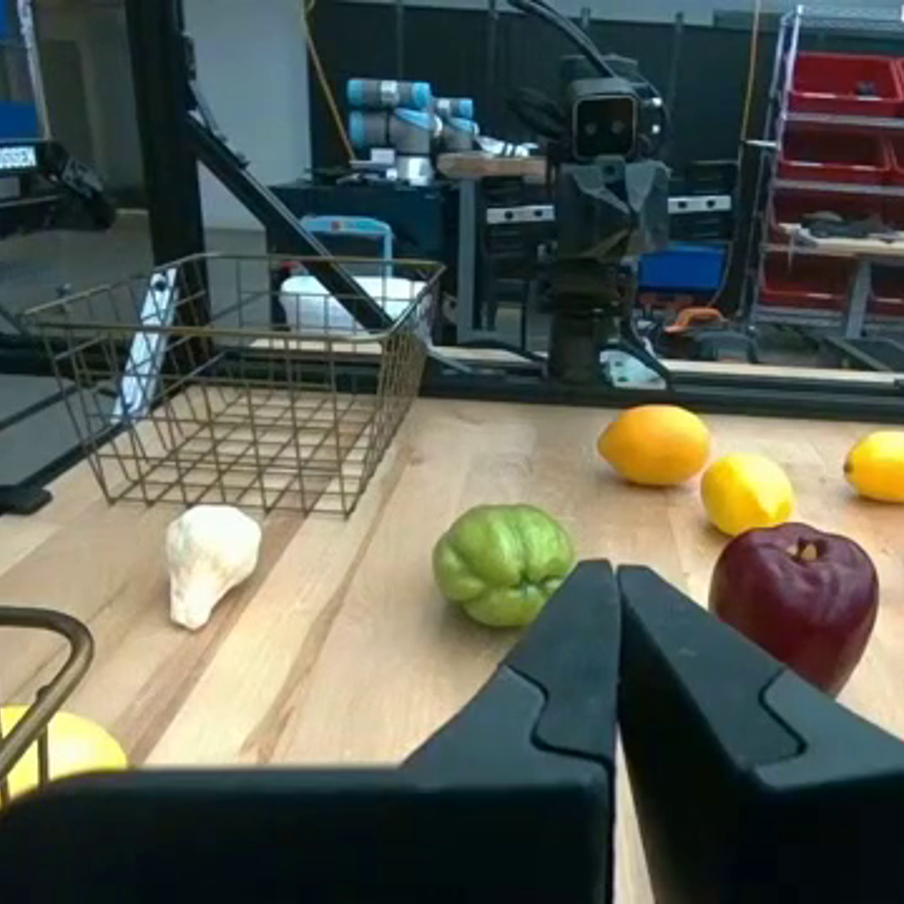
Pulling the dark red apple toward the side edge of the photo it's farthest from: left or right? Left.
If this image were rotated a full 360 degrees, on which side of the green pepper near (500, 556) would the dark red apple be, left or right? Right.
